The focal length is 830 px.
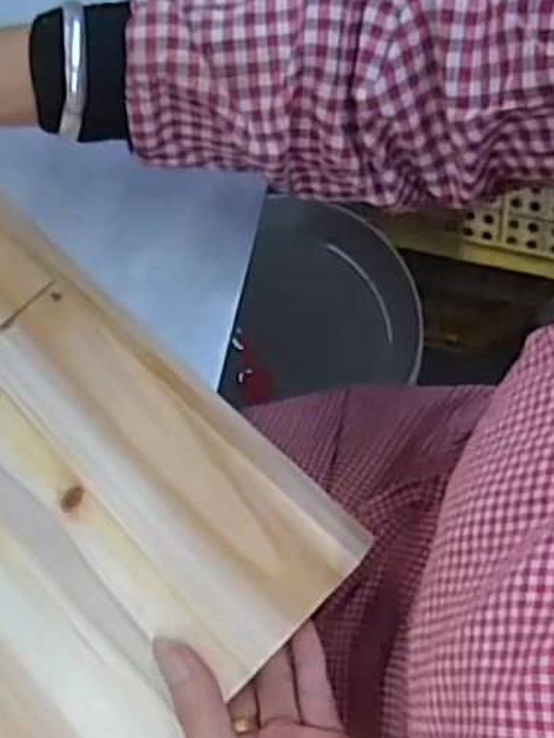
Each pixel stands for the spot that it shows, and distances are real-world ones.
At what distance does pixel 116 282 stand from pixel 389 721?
0.264m

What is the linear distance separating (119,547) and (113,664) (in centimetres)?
5.1

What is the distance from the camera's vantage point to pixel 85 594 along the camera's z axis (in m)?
0.379

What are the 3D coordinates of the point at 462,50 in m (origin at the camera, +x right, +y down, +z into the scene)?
(0.067, -0.117, 0.316)

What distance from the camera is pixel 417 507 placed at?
49.3 centimetres

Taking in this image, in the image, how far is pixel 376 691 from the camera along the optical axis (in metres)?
0.441

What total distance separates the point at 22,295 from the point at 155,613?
0.168 metres

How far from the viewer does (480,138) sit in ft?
1.052

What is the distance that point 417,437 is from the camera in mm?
530

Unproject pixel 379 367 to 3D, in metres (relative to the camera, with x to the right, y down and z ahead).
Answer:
(0.098, -0.002, 0.852)

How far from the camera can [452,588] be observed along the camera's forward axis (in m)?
0.268

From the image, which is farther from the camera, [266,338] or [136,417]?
[266,338]

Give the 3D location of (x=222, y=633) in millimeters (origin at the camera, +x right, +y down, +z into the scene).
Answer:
(-26, 120, 383)

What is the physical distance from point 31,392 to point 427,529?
23.5 centimetres

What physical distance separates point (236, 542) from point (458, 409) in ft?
0.682

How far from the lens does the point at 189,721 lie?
1.154 feet

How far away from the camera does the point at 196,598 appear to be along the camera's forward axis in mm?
385

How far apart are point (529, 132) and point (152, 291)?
8.20 inches

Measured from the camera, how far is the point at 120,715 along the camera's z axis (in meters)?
0.368
